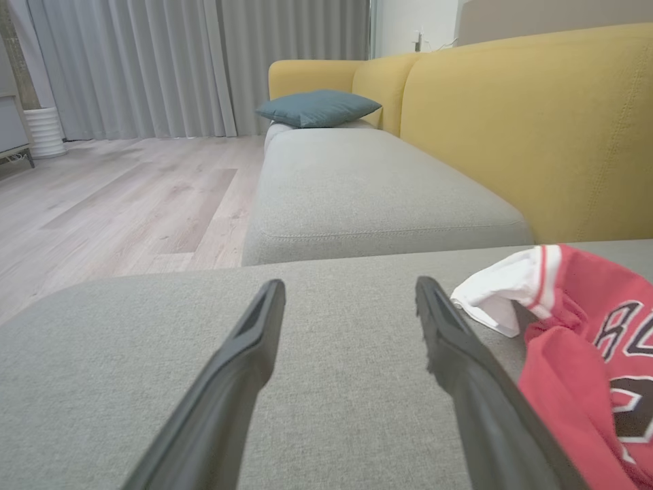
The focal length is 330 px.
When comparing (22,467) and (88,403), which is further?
(88,403)

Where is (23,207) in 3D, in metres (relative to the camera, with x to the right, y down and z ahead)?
(-1.503, -0.184, 1.692)

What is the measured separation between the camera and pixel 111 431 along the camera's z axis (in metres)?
0.212

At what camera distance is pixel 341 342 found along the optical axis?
0.269 meters

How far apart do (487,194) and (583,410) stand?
63.2 centimetres

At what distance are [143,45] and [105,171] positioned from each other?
1.579 meters

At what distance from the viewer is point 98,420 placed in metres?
0.220

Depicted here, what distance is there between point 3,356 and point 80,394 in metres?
0.115

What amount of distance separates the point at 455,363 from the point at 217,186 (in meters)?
2.021

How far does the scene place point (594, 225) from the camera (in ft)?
1.860

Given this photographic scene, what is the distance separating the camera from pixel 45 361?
27.8cm

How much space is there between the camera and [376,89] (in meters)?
1.840

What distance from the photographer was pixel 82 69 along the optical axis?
3183 mm

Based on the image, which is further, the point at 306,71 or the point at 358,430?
the point at 306,71

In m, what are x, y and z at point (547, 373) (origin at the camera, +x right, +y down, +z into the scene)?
(0.126, 0.073, 0.176)

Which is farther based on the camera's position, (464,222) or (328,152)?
(328,152)

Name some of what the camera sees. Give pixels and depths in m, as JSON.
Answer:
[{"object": "yellow backrest", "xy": [573, 128], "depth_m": 0.568}]

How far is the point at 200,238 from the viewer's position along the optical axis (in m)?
1.338
